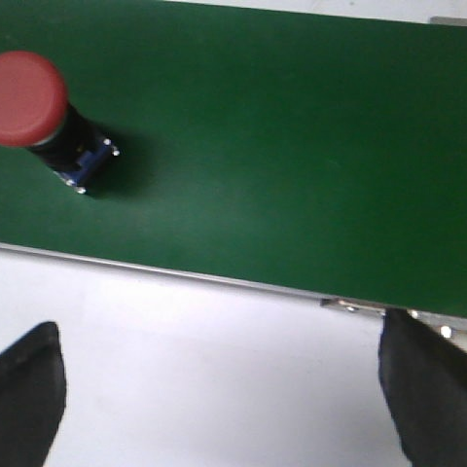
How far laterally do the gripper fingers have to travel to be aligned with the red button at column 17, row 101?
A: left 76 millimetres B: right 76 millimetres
A
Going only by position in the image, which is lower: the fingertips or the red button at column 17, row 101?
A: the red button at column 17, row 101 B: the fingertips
B
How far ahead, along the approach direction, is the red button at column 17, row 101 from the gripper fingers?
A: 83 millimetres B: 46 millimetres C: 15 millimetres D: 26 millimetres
A
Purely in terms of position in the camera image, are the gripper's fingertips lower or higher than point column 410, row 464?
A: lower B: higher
B
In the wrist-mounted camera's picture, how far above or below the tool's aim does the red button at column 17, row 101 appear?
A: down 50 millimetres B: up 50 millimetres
B
